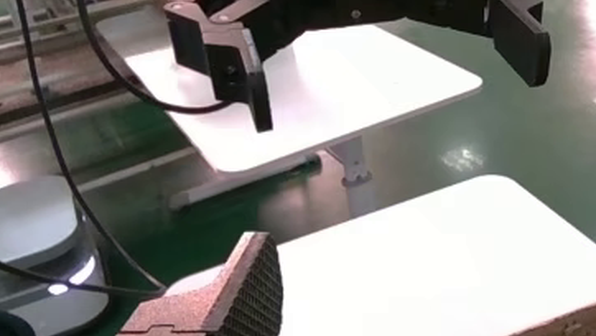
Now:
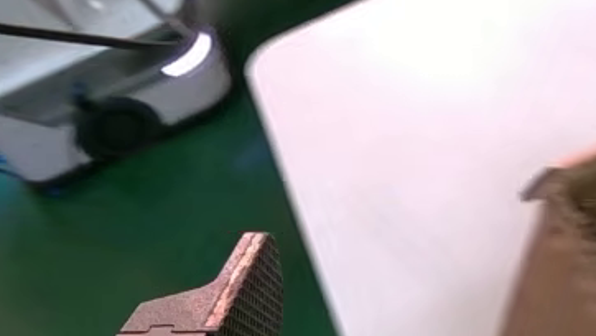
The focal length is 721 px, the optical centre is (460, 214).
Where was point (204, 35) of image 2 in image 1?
[90, 257]
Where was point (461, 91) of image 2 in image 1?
[333, 327]
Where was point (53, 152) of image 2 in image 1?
out of view
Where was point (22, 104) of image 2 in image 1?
out of view
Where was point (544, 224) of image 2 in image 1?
out of view
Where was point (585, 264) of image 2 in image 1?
out of view
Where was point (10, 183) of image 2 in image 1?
out of view
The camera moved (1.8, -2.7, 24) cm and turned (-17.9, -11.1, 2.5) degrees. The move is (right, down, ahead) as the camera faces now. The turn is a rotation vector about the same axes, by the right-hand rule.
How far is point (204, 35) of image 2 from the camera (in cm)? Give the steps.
Same point in image 1: (90, 257)
Lens distortion: small
With the camera's turn undone = (90, 257) rotated by (17.9, 11.1, -2.5) degrees = (243, 45)
Shift in x = 243 - 204 = 39 px
Pixels from centre = 243 - 460 = -217 px
Depth = (focal length × move right - pixels from centre × move ahead) / shift = (721 × 1.8 - (-217) × 24) / 39 = (1297.8 - (-5208)) / 39 = 6505.8 / 39 = 166.8 cm
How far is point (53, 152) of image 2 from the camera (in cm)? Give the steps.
Same point in image 1: out of view, so can't triangulate
Estimated depth ≈ 167.9 cm
